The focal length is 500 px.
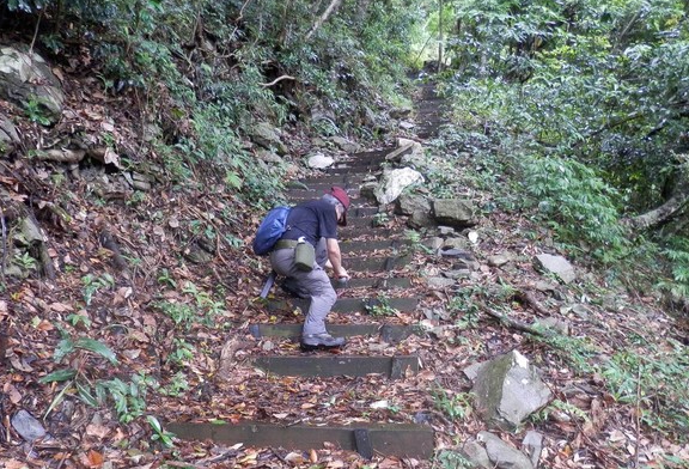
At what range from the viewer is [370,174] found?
379 inches

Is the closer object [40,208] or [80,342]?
[80,342]

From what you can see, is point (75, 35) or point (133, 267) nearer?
point (133, 267)

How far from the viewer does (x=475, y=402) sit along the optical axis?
3887 mm

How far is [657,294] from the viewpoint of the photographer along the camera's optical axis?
7047 millimetres

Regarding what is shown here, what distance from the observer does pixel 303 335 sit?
15.6ft

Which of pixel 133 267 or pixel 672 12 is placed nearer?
pixel 133 267

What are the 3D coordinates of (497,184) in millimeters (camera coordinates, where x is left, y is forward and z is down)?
(-2475, 8109, -805)

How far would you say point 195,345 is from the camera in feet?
15.3

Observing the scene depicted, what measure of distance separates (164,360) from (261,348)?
3.16ft

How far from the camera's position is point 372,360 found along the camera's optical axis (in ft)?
14.4

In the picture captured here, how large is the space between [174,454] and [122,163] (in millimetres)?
3489

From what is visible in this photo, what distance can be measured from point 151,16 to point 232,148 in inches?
91.6

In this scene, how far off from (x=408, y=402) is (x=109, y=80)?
16.7 ft

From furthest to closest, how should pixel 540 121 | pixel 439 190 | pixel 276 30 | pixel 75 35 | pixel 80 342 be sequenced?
pixel 276 30 > pixel 540 121 > pixel 439 190 > pixel 75 35 > pixel 80 342

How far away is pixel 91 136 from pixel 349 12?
41.6ft

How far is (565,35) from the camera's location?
10020mm

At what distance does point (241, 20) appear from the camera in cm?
1089

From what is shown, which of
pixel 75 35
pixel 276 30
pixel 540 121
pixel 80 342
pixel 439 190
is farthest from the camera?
pixel 276 30

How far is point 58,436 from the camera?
10.6ft

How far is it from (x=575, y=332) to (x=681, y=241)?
4536mm

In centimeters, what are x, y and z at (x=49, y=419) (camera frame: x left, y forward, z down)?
(191, 327, 120)

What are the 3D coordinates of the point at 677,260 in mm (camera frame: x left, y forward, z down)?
(-4952, 7405, 382)
